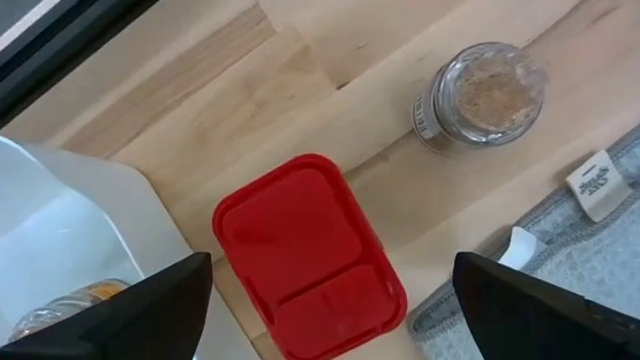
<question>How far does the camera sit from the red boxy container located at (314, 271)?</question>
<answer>12.3 centimeters</answer>
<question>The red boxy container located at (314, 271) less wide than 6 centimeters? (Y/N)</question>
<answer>Y</answer>
